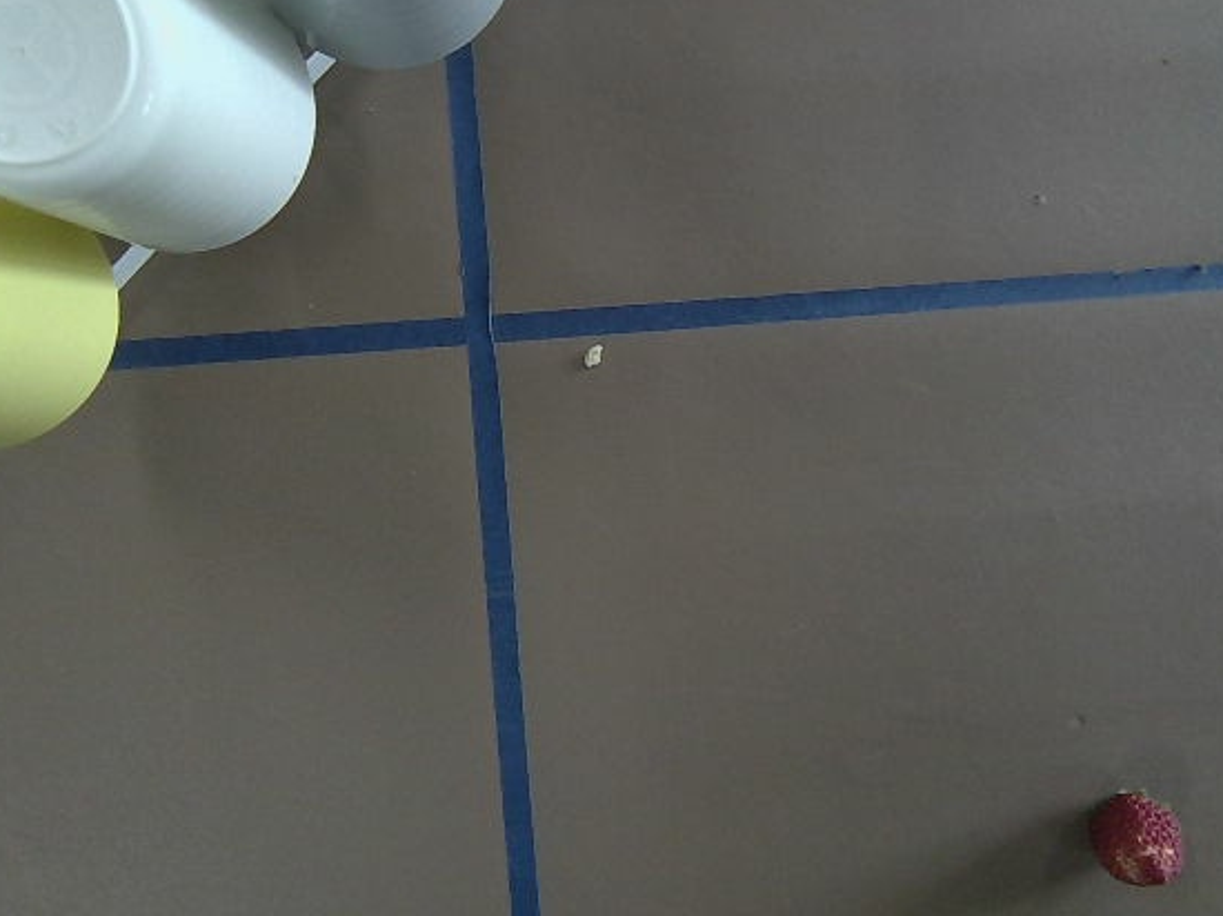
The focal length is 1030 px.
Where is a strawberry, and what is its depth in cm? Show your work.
Pixel: (1139, 848)
Edges: (1093, 843), (1179, 834)
Size in the image = sqrt((1179 - 1093)**2 + (843 - 834)**2) = 86 px
Real size ~ 2.8 cm
Depth = focal length * real size / size in the image = 1030 * 2.8 / 86 = 33.5 cm
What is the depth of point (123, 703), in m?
0.35
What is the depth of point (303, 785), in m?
0.35
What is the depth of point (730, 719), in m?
0.37
